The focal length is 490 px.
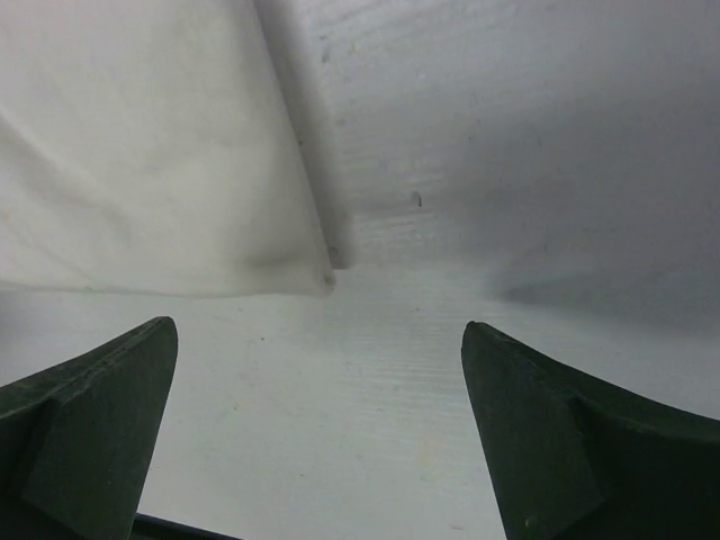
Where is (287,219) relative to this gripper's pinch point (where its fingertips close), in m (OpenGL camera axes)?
(-0.013, 0.036, -0.024)

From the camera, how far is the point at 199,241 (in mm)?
190

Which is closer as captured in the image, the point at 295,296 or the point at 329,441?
the point at 295,296

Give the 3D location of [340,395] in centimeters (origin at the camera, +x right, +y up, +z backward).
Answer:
(-0.9, -5.4, -20.9)

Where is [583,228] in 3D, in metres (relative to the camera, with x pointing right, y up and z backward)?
(0.064, 0.012, -0.143)

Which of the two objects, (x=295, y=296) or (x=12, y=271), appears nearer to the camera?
(x=295, y=296)

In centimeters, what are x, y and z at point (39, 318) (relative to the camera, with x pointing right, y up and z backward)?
(-17.5, -2.7, -25.4)

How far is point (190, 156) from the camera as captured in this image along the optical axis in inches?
6.80

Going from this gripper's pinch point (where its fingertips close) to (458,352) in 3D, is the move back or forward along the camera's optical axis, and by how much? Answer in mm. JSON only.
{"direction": "forward", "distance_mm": 30}

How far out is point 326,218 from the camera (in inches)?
6.65

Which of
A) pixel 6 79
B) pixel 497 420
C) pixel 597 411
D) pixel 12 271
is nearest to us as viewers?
pixel 597 411

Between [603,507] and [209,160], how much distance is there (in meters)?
0.151

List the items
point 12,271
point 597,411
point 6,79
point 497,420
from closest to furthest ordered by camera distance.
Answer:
1. point 597,411
2. point 497,420
3. point 6,79
4. point 12,271

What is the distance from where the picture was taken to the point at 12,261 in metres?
0.237

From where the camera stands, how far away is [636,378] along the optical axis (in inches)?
6.34

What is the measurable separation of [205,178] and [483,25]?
105mm

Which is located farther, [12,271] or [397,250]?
[12,271]

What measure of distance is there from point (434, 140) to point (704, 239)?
7.6 centimetres

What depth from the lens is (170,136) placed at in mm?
171

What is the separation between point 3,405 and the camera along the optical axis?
0.075 m

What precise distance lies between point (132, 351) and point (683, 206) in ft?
0.471

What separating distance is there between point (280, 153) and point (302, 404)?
4.55 inches

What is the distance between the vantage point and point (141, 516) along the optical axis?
0.341 meters

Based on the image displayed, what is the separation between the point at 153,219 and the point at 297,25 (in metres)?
0.099

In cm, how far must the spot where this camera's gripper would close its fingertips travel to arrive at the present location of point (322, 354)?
5.5

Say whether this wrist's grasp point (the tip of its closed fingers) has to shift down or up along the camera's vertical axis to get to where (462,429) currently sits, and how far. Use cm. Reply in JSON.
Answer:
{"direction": "down", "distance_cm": 4.5}

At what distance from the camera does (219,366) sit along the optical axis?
0.735ft
